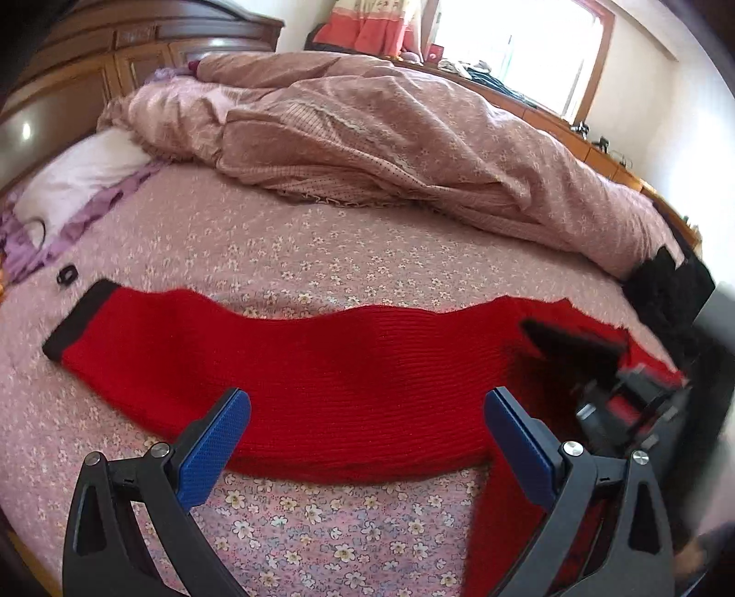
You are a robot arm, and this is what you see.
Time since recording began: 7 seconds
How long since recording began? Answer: It has been 7 seconds since recording began.
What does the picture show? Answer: A gripper is over a bed where a red knit garment with a dark cuff lies on a floral cover, with a bunched-up pink quilt behind it near a window.
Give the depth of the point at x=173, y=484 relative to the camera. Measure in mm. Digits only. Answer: 53
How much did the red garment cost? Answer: The photo can't tell me what the red garment cost.
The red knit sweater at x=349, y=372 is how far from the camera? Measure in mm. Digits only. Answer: 196
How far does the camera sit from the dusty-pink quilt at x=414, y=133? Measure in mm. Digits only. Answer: 325
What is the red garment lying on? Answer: The red garment is lying on the floral bed cover.
